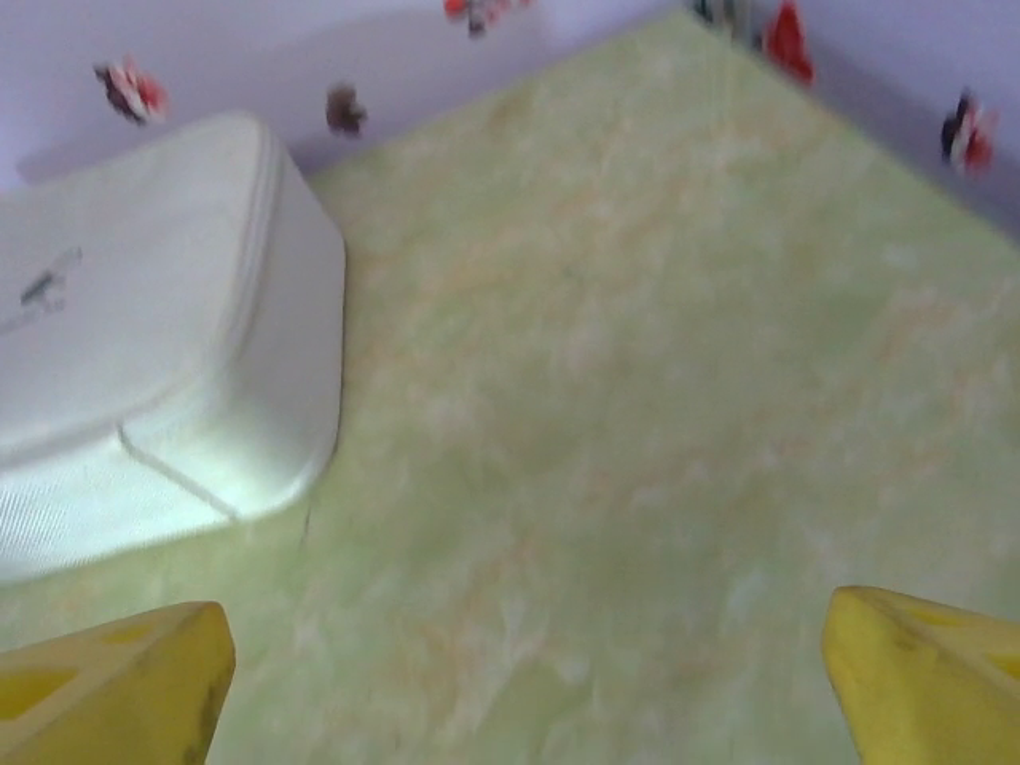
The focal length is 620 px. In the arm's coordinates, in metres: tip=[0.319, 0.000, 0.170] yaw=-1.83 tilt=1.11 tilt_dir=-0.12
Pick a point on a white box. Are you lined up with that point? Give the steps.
White box: at (144, 367)
Going straight down, the gripper lands at: (651, 754)
Offset right in the image ≈ -0.182 m
Offset up in the image ≈ 0.139 m
Image right, in the arm's axes = (cos(yaw), sin(yaw)) = (cos(-1.83), sin(-1.83)) = (-0.256, -0.967)
Image up, in the arm's axes = (-sin(yaw), cos(yaw)) = (0.967, -0.256)
Move = offset right * image right + offset up * image up = -0.182 * (-0.256, -0.967) + 0.139 * (0.967, -0.256) = (0.181, 0.140) m
Target = tip + move = (0.319, 0.000) + (0.181, 0.140) = (0.500, 0.140) m
Length of the move = sqrt(0.181^2 + 0.140^2) = 0.229 m
Lined up (within 0.02 m)? 0.229 >= 0.02, so no
